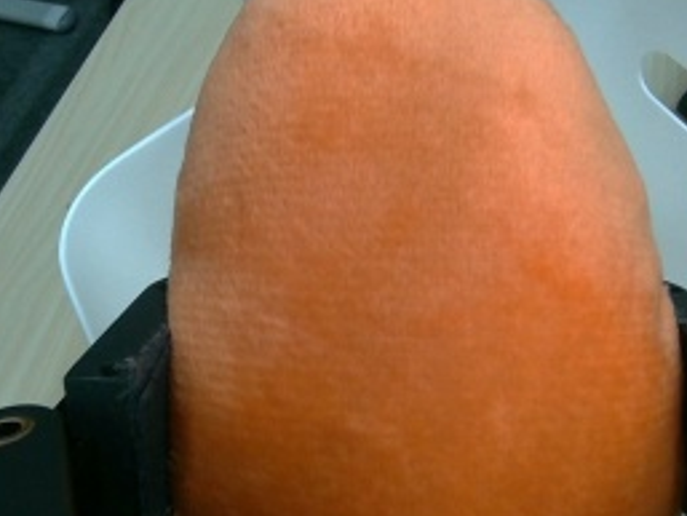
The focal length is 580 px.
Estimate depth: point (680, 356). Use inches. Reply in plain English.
The camera is 3.0 in from point (680, 356).

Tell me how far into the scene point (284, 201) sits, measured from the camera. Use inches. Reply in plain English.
It's roughly 2.7 in from the lens.

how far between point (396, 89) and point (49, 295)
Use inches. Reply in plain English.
Just about 13.5 in.

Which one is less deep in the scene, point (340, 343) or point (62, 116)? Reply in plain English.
Looks like point (340, 343).

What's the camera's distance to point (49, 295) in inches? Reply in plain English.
Depth: 14.0 in.

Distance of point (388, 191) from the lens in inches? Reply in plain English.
Around 2.6 in.

